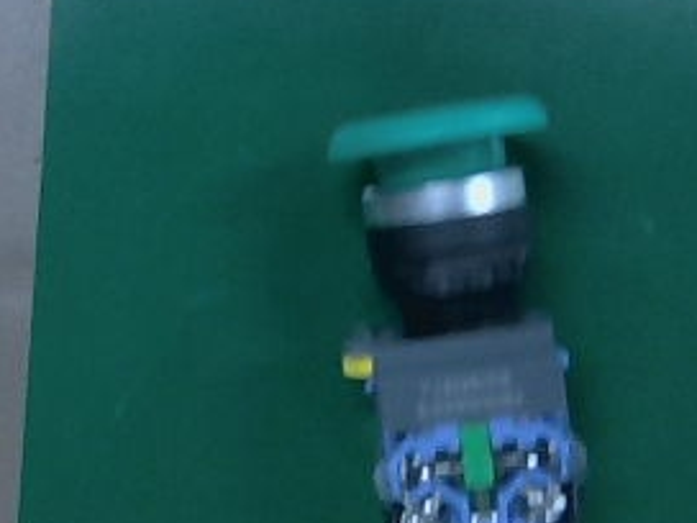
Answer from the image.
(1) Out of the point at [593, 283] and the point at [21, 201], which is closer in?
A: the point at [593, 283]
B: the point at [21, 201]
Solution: A: the point at [593, 283]
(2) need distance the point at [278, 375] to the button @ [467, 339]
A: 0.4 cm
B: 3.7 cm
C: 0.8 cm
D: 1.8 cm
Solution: B: 3.7 cm
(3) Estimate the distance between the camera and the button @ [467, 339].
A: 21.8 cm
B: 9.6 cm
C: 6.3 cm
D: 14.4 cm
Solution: A: 21.8 cm
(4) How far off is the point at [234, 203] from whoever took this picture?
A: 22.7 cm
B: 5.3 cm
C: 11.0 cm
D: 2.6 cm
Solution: A: 22.7 cm
